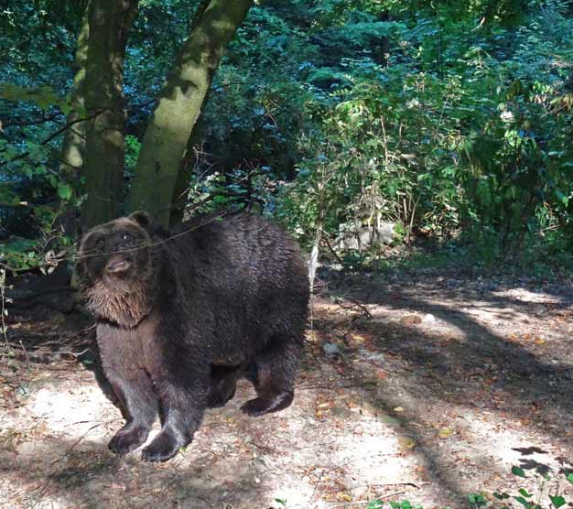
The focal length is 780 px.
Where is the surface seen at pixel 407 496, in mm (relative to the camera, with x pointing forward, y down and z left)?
(4616, 1422, -712)

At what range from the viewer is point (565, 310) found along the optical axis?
8.01 m

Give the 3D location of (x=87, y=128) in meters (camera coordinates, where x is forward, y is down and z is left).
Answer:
(6.55, -1.07, 1.70)

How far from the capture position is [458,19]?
9.50 m

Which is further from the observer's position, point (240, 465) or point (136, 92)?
point (136, 92)

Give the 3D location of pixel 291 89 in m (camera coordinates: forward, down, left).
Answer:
(14.76, -3.15, -0.10)

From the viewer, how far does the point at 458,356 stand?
259 inches

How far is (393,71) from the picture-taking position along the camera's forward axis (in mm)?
13467

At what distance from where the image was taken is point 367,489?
469 cm

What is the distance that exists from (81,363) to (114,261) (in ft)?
5.74

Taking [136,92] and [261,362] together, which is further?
[136,92]

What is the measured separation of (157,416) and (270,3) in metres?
21.0

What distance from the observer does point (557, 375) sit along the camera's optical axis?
20.6ft

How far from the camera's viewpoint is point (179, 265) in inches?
203

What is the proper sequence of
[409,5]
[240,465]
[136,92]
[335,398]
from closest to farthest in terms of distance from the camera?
[240,465] < [335,398] < [409,5] < [136,92]

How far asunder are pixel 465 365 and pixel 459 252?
488 cm

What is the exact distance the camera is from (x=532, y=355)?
6.68 metres

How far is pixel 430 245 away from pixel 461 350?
5.09 meters

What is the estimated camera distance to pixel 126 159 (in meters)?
14.2

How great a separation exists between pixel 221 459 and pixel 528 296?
199 inches

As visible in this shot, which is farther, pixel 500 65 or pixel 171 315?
pixel 500 65

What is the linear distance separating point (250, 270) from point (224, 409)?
1.03m

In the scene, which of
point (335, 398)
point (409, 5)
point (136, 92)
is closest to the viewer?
point (335, 398)
